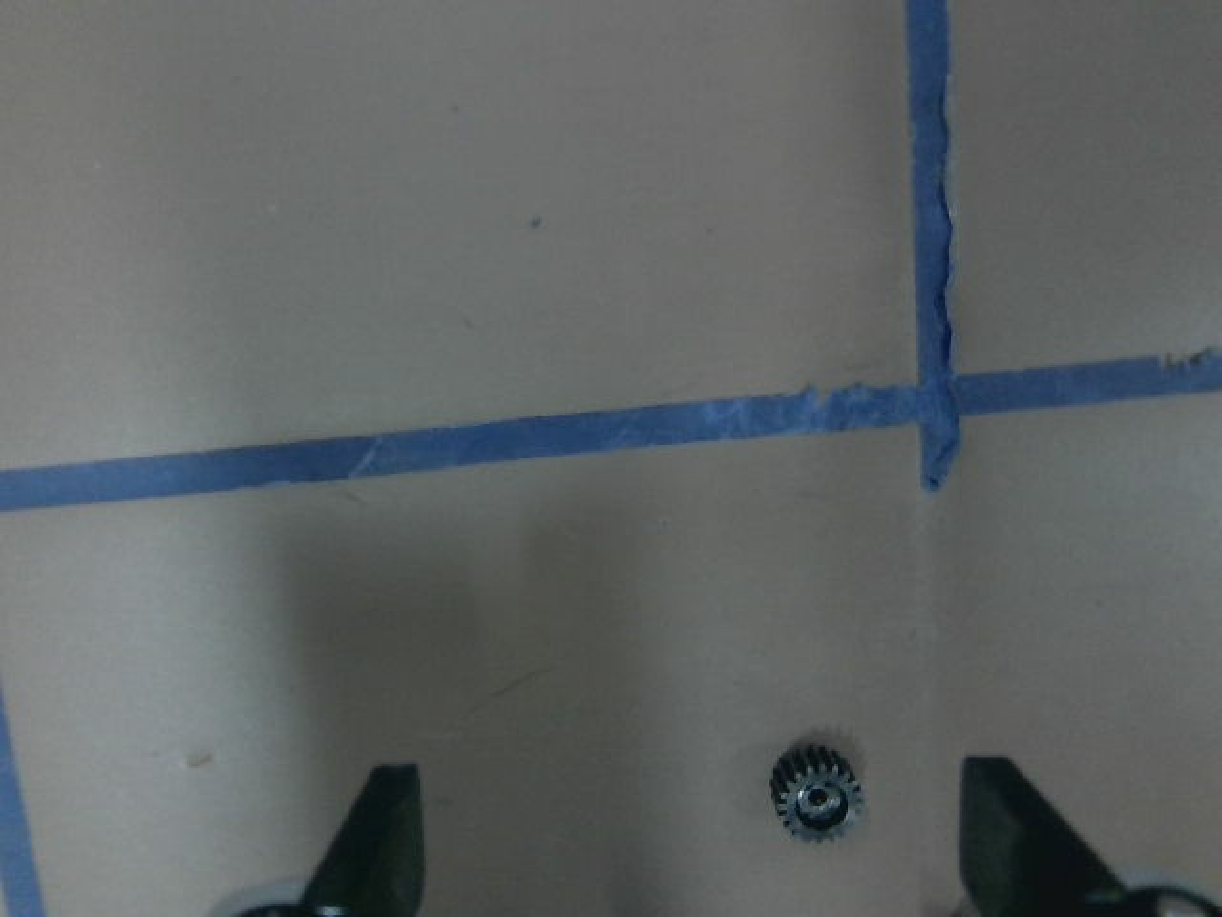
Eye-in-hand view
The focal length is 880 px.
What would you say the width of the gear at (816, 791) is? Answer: That'd be about 2.2 cm.
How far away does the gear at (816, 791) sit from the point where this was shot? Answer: Depth: 22.1 cm.
